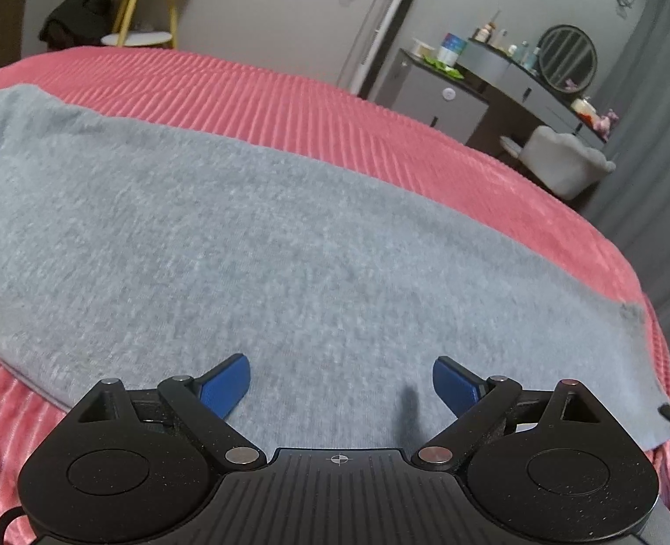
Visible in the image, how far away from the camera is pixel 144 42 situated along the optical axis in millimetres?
1092

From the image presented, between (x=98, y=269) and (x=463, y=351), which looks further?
(x=463, y=351)

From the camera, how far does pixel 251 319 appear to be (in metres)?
0.176

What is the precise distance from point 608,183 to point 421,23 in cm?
126.1

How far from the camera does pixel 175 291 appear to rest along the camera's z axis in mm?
167

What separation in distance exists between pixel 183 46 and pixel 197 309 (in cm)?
190.8

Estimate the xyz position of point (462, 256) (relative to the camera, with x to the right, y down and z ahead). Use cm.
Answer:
(11.6, -1.5, 28.0)

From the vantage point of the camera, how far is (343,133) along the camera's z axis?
0.383 metres

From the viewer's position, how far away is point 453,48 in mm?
1288

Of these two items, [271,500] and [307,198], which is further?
[307,198]

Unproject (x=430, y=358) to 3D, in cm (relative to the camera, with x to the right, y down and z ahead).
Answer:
(6.2, 5.6, 20.2)

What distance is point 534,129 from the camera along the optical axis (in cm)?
131.6

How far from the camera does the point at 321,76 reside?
1.555 m

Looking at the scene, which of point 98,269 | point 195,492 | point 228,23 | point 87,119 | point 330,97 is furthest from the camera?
point 228,23

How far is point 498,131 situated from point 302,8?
1.185 meters

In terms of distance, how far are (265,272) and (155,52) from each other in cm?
52.5

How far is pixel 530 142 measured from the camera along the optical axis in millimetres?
1238

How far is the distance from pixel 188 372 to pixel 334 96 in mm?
473

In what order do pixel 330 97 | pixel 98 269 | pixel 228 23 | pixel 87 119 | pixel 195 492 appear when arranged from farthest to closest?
pixel 228 23 → pixel 330 97 → pixel 87 119 → pixel 98 269 → pixel 195 492

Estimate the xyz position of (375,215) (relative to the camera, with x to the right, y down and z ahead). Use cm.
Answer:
(3.3, -4.6, 25.9)

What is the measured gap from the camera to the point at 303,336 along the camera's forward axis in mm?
181

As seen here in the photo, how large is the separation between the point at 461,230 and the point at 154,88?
1.347ft

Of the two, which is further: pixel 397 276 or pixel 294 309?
pixel 397 276
